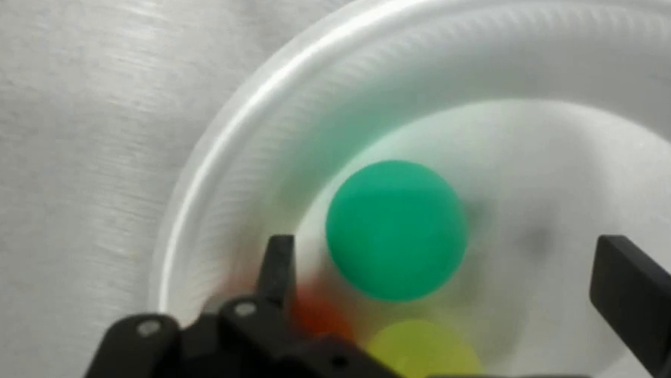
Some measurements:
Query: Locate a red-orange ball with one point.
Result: column 318, row 313
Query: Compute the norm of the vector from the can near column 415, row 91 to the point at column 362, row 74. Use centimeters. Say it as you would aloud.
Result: can not found
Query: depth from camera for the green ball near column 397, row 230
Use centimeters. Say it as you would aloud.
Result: seventeen centimetres
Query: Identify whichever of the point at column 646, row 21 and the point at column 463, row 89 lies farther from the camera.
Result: the point at column 463, row 89
